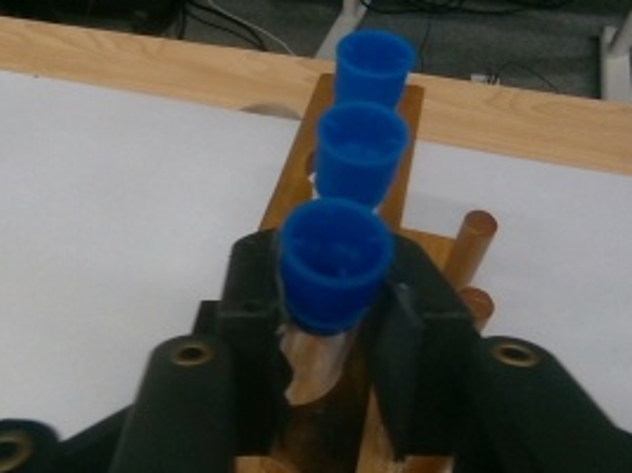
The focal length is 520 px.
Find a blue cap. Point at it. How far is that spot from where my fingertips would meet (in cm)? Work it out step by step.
Where the fingertips would meet: at (312, 277), depth ≈ 11.2 cm
Blue cap: at (337, 242), depth ≈ 7.4 cm
Ahead = object depth - fingertip depth = 7.4 - 11.2 = -3.8 cm
Right of the fingertips ≈ 0.1 cm
Down from the fingertips ≈ -0.7 cm
Distance = √(ahead² + right² + down²) = √((-3.8)² + 0.1² + (-0.7)²) = 3.9 cm
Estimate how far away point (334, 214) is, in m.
0.07
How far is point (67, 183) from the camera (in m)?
0.27
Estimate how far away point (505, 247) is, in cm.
23.3
